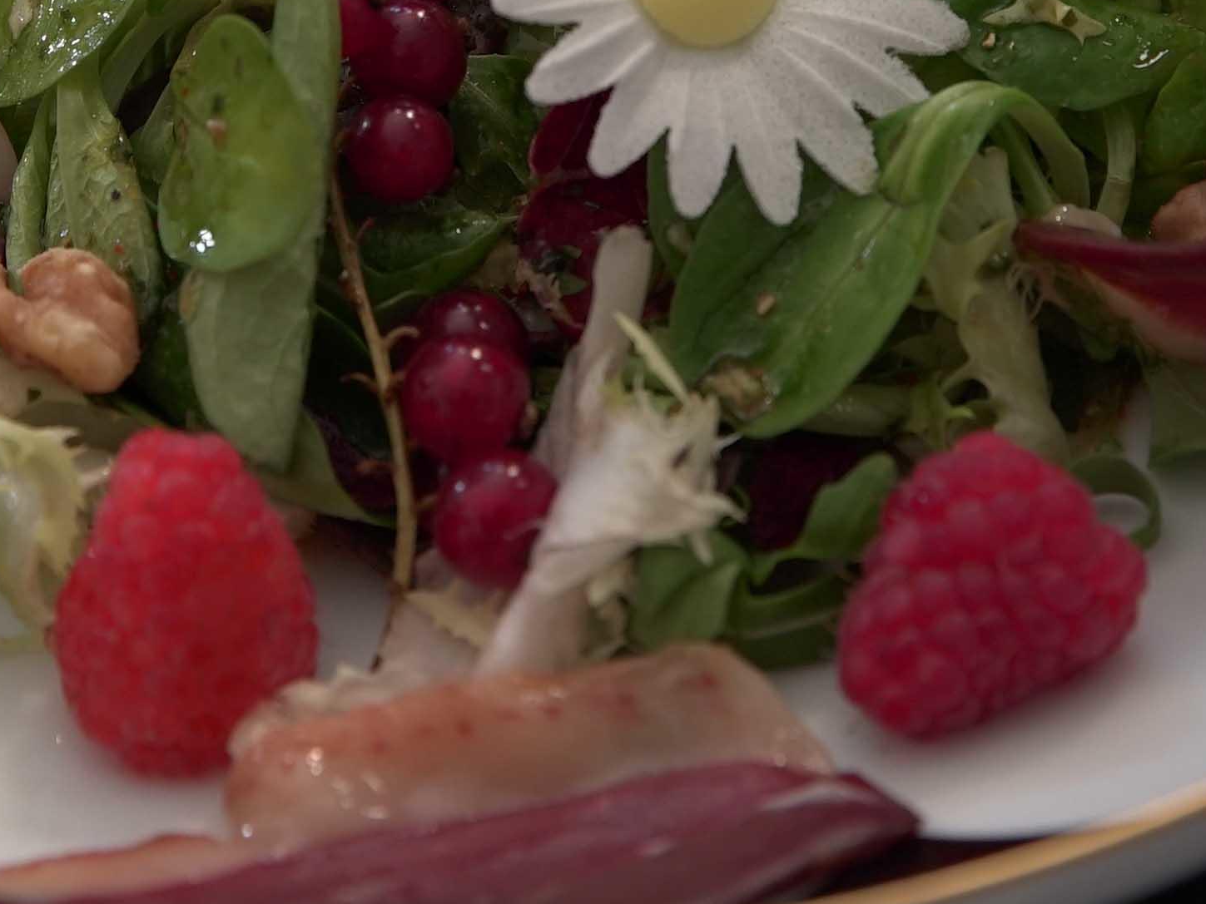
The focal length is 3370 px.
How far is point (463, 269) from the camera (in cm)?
26.3
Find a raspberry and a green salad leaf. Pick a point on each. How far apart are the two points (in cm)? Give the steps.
Raspberry: at (180, 607), depth ≈ 23.3 cm
Green salad leaf: at (286, 274), depth ≈ 25.1 cm
Gap across the image ≈ 2.2 cm
Depth gap = 25.1 - 23.3 = 1.8 cm
Total distance = sqrt(gap across the image^2 + depth gap^2) = sqrt(2.2^2 + 1.8^2) = 2.8 cm
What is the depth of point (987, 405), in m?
0.253
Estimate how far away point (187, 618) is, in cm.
23.3
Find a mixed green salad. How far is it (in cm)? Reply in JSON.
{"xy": [444, 122], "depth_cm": 26.1}
